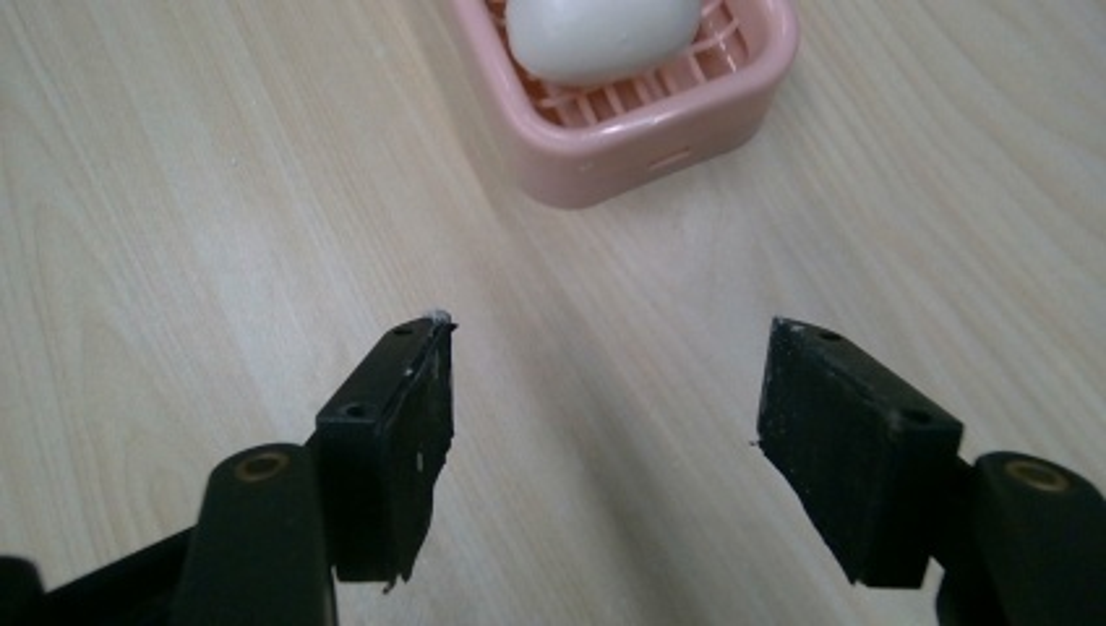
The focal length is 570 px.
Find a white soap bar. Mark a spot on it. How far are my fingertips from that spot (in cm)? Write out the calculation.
Where the fingertips would meet: at (596, 345), depth ≈ 11.2 cm
White soap bar: at (585, 43), depth ≈ 14.1 cm
Ahead = object depth − fingertip depth = 14.1 − 11.2 = 2.9 cm
Right of the fingertips ≈ 0.0 cm
Down from the fingertips ≈ -7.4 cm
Total distance = √(ahead² + right² + down²) = √(2.9² + 0.0² + (-7.4)²) = 7.9 cm
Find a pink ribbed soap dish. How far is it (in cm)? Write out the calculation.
Location: (601, 136)
Edge pixels: (489, 104), (768, 104)
Span in pixels = 768 − 489 = 279 px
True span ≈ 7.8 cm
Distance from the camera = focal length × true span ÷ span in pixels = 570 × 7.8 ÷ 279 = 15.9 cm
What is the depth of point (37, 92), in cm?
18.8
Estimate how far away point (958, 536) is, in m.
0.065
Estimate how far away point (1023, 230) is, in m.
0.173
